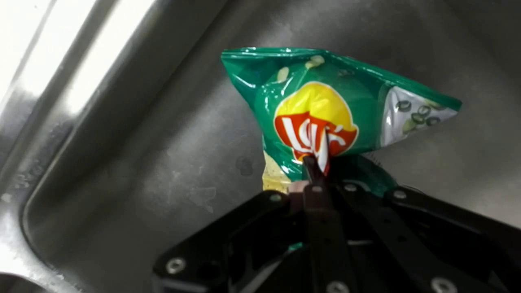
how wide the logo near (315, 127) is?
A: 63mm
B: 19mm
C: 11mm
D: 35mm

D

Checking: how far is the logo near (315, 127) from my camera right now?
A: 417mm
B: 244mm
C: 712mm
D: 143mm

D

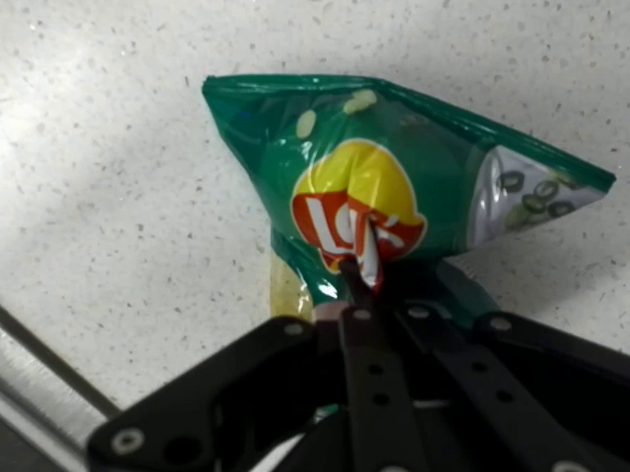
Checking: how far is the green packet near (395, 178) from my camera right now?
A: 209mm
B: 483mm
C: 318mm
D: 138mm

D

